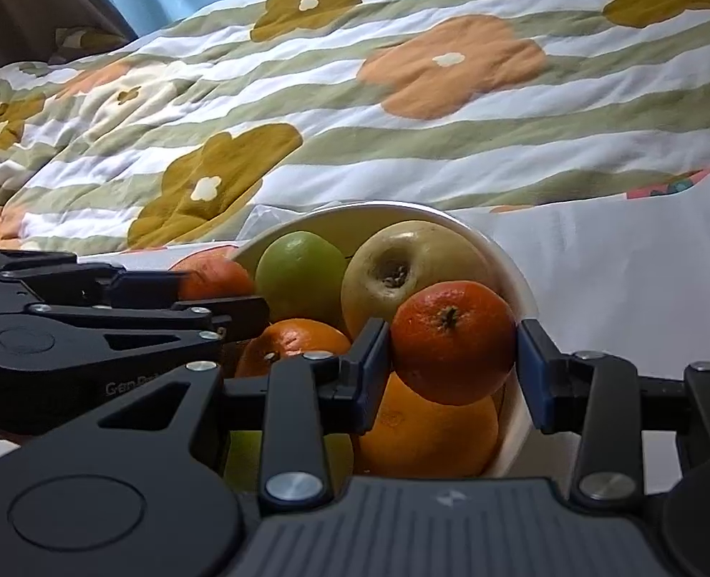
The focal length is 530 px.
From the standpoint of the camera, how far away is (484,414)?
196mm

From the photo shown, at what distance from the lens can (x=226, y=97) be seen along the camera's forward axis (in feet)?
3.000

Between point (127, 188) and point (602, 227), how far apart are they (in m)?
0.803

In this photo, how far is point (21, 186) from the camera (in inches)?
40.03

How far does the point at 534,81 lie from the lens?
66.5cm

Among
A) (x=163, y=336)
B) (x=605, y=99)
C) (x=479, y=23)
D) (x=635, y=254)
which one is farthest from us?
(x=479, y=23)

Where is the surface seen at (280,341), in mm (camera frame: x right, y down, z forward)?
(-33, 24, 238)

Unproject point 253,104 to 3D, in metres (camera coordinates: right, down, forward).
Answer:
(-0.177, -0.298, 0.845)

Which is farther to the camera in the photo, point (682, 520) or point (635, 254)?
point (635, 254)

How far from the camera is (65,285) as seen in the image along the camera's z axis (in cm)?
20.5

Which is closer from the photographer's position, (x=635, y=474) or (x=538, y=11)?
(x=635, y=474)

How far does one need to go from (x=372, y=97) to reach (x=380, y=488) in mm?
743

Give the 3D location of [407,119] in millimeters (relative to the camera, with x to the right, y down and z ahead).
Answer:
(68, -226, 691)

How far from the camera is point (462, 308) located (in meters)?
0.131

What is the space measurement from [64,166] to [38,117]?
25.8 cm

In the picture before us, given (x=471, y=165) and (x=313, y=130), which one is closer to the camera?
(x=471, y=165)

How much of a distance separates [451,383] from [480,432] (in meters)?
0.073

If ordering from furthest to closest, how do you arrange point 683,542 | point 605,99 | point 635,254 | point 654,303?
point 605,99, point 635,254, point 654,303, point 683,542

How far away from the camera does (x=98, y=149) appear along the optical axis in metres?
0.969

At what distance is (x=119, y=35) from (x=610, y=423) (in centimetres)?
184.9

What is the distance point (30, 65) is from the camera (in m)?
1.349

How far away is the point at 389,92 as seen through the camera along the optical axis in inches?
29.12

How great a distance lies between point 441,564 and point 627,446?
0.109 feet
